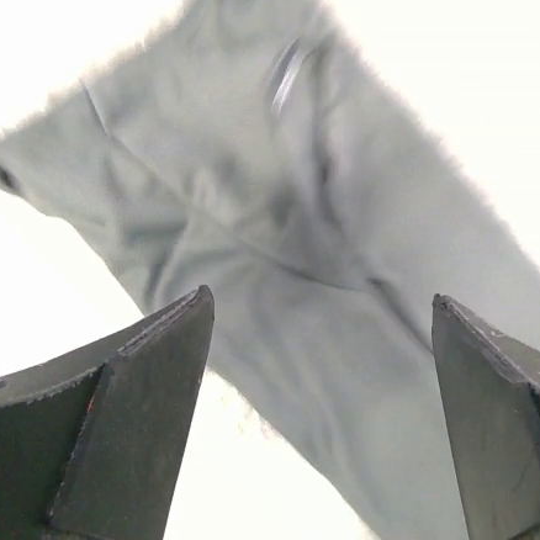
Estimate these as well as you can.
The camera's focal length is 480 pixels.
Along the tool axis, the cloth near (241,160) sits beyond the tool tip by 15.2 centimetres.
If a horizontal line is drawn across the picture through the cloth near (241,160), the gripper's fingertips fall below it.
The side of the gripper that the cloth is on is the left.
